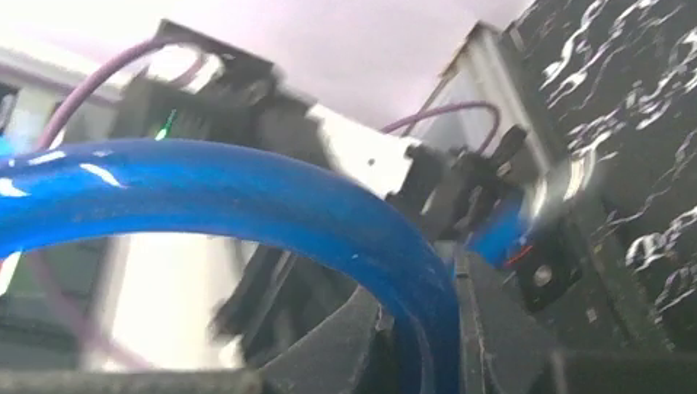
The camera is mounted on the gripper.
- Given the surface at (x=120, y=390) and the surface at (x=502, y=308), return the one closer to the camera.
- The surface at (x=120, y=390) is closest.
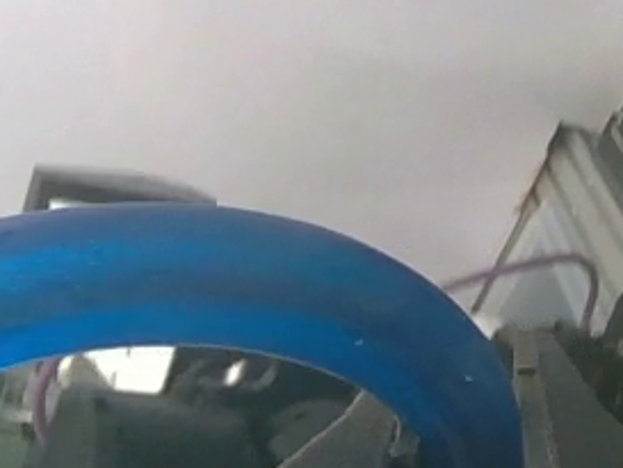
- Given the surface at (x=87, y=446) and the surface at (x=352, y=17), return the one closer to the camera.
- The surface at (x=87, y=446) is closest.
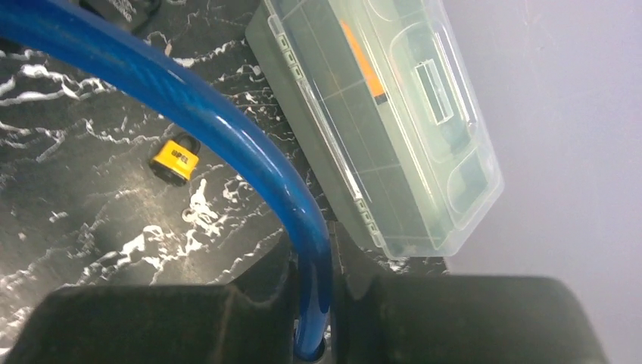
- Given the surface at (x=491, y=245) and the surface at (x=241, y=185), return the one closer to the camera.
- The surface at (x=241, y=185) is closest.
